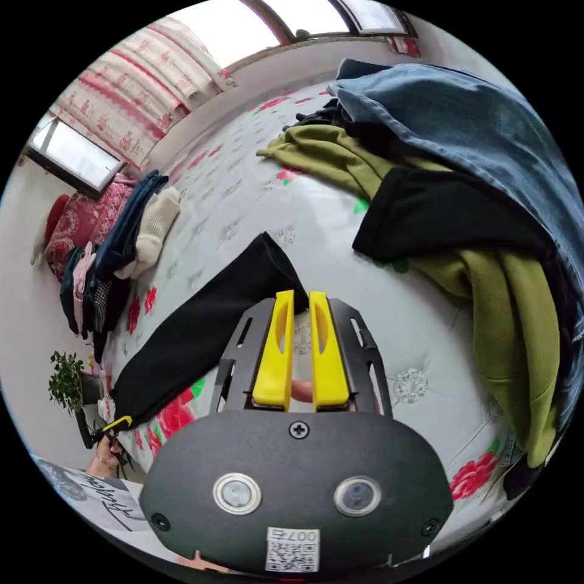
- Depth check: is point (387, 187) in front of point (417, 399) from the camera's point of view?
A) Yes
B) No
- B
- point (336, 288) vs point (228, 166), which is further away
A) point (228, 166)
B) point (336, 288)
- A
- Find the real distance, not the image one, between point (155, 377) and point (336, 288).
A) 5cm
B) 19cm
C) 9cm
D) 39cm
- D
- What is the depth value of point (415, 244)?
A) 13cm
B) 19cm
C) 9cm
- A
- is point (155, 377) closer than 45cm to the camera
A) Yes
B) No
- A
